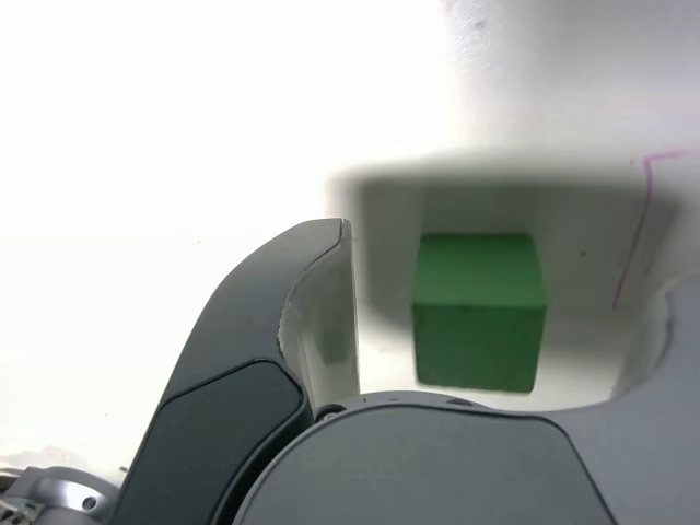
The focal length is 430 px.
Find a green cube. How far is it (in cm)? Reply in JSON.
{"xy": [479, 300], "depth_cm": 12.6}
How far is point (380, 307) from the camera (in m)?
0.188
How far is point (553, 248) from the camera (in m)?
0.152
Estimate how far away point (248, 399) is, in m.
0.068
